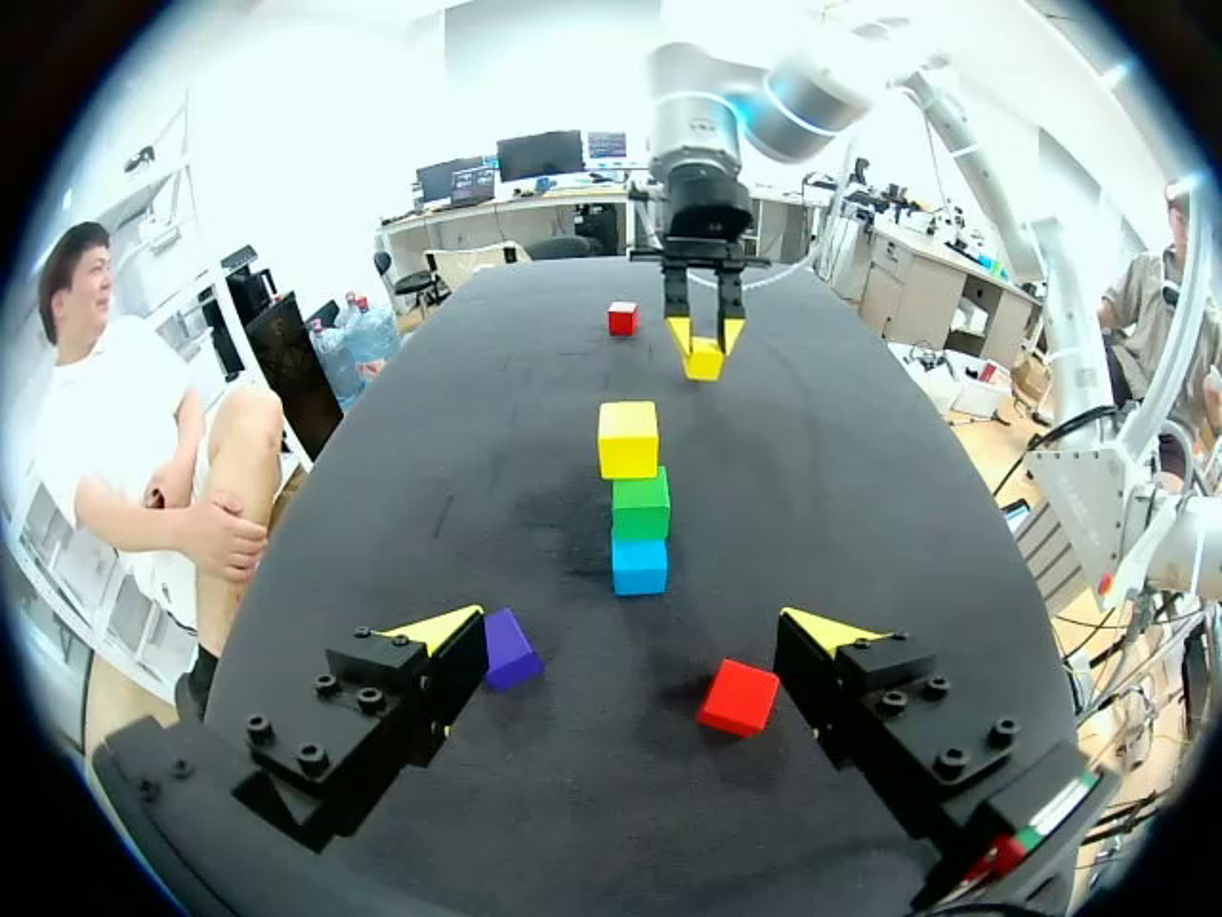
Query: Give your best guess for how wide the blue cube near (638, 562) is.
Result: That'd be about 0.029 meters.
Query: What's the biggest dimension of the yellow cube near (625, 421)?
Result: It's 0.042 meters long.
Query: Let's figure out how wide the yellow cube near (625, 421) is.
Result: It's about 0.030 meters across.
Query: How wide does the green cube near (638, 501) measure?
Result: Maybe 0.029 meters.
